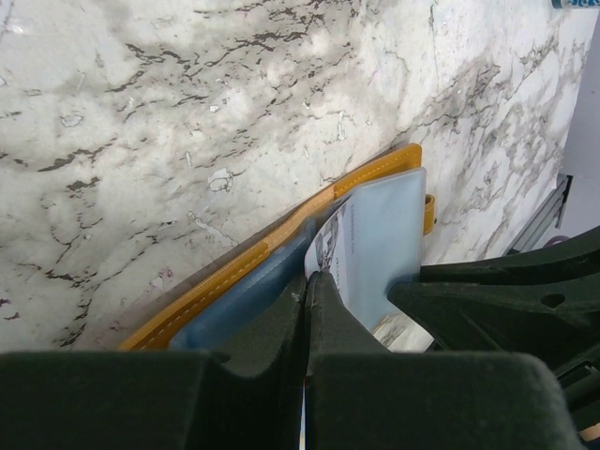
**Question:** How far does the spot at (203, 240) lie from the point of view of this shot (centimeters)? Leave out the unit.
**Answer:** 12.8

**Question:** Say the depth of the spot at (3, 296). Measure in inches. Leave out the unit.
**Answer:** 3.6

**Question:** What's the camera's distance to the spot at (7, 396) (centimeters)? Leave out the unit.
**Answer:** 3.3

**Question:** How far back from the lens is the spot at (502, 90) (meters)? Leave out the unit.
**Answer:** 0.282

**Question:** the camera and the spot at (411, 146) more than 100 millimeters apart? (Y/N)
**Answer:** Y

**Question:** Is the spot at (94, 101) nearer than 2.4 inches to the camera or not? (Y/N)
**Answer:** N

